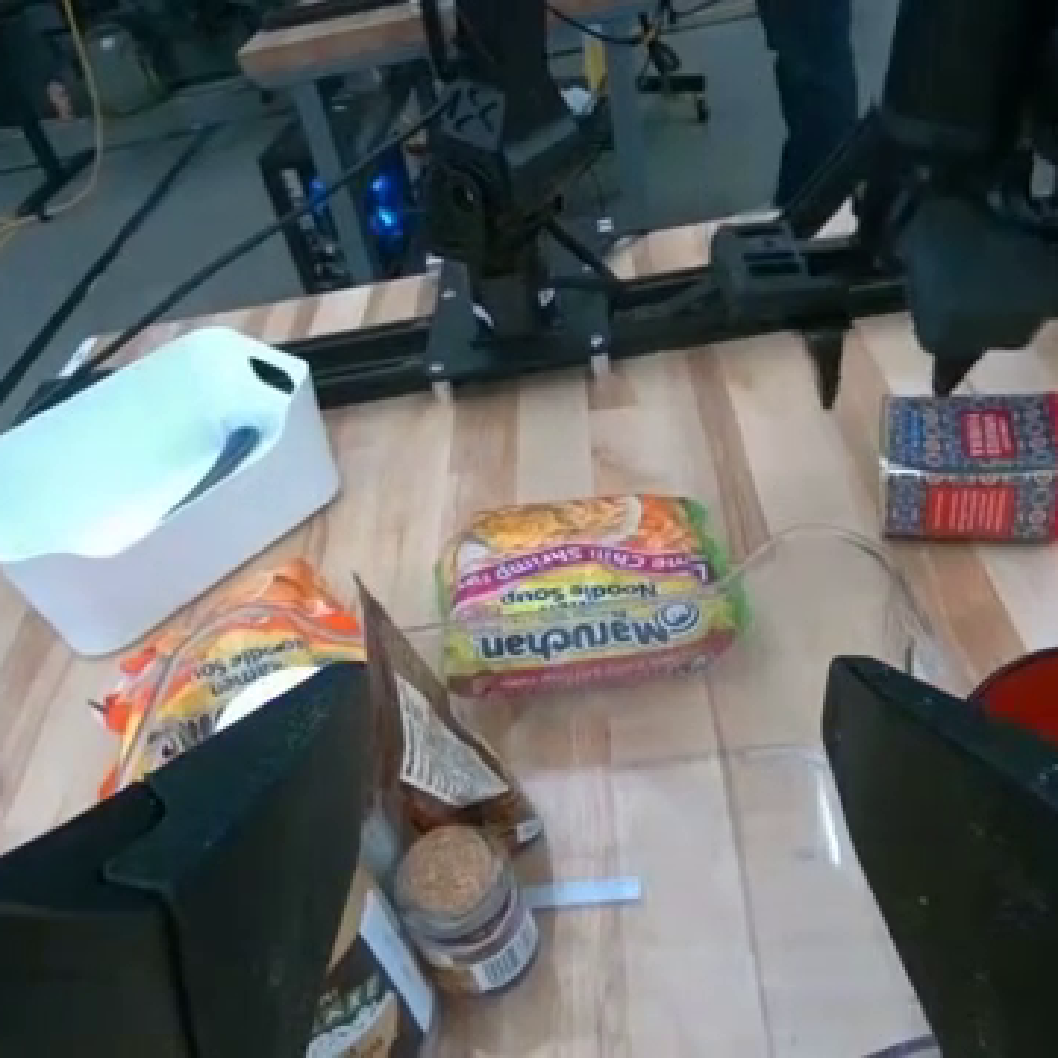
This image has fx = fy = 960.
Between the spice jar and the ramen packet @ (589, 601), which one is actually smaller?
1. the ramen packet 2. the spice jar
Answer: 2.
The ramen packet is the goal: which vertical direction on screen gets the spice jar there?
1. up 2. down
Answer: 1.
